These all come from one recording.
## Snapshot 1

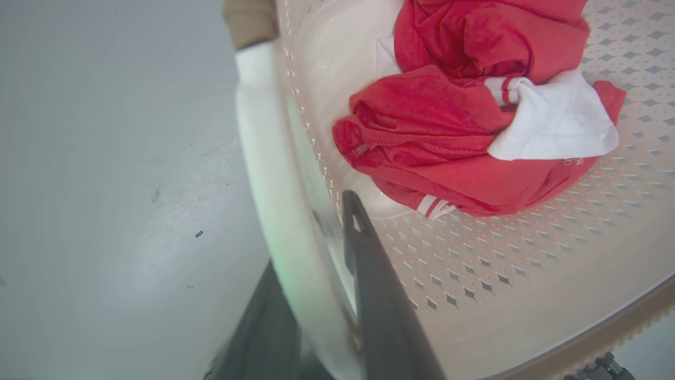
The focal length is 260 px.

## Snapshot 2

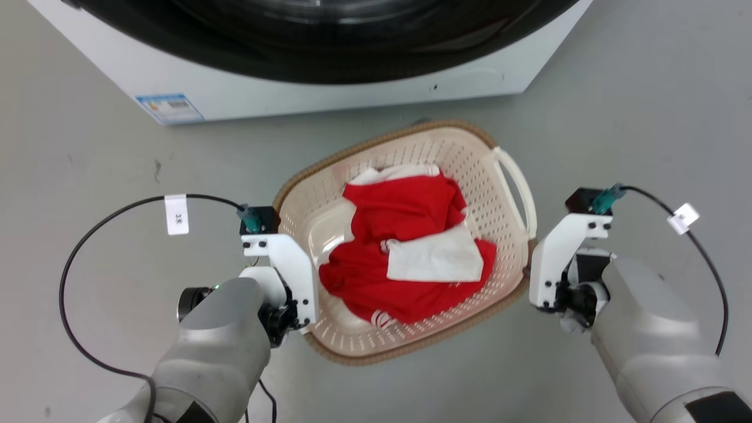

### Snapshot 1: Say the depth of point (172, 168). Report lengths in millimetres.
about 313 mm

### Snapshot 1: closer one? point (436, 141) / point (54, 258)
point (436, 141)

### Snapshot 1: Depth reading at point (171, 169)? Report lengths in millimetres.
about 313 mm

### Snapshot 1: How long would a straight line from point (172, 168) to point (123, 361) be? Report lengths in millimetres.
about 308 mm

